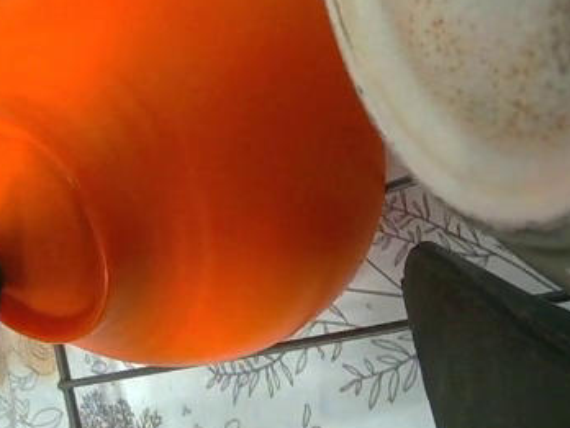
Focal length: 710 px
<question>Let me know the depth of the surface at (x=27, y=35). No need to be exact. Spell it out.</question>
<answer>One hundred twenty-eight millimetres</answer>
<question>Please report the distance between the lens and the surface at (x=41, y=418). No need to be exact. Spell it out.</question>
<answer>Two hundred seventy-two millimetres</answer>
<question>Kindly provide the distance between the surface at (x=41, y=418) and the surface at (x=508, y=327). No need to be exact. Spell it out.</question>
<answer>Two hundred twenty millimetres</answer>
<question>Along the viewing direction, how far away is the surface at (x=389, y=194)? No need to be exact. Spell it out.</question>
<answer>One hundred eighty-seven millimetres</answer>
<question>I want to know how far the surface at (x=389, y=194) is from the surface at (x=46, y=412). No need to be exact. Spell it out.</question>
<answer>One hundred sixty-six millimetres</answer>
<question>Estimate how far from the lens the surface at (x=46, y=412) is. No need to be exact. Spell it out.</question>
<answer>Two hundred seventy millimetres</answer>
<question>In this picture, how far from the camera is the surface at (x=2, y=191)? No need to be exact. Spell it out.</question>
<answer>One hundred thirty-one millimetres</answer>
<question>depth from camera for the surface at (x=508, y=327)
No need to be exact. Spell it out.</question>
<answer>One hundred three millimetres</answer>
